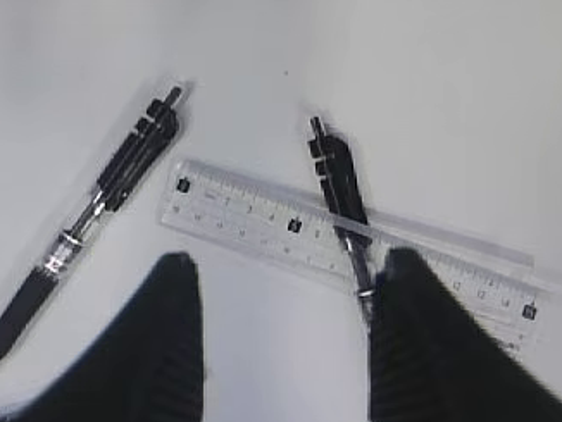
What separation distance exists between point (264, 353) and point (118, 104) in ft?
0.401

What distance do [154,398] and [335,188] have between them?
27.3 cm

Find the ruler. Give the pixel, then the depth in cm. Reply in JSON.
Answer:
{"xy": [340, 243], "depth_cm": 36.1}

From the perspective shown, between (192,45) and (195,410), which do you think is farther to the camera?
(192,45)

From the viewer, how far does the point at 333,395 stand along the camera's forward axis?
36.9cm

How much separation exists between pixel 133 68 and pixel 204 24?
0.035 m

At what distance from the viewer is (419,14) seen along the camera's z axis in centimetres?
35.4

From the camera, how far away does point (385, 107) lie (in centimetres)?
35.8

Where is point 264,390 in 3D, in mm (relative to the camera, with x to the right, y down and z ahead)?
(-7, 74, 368)

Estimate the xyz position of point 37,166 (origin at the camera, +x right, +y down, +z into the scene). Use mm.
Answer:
(-103, -19, 360)

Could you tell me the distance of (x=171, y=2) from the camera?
353mm

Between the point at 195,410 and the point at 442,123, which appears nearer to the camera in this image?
the point at 195,410

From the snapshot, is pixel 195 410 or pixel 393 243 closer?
pixel 195 410

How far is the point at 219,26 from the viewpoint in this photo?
0.354 m

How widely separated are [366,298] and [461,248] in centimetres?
4.6

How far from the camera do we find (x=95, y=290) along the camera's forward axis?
365mm

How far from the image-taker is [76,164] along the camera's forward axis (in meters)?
0.360

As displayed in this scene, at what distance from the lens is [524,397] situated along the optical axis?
84 millimetres
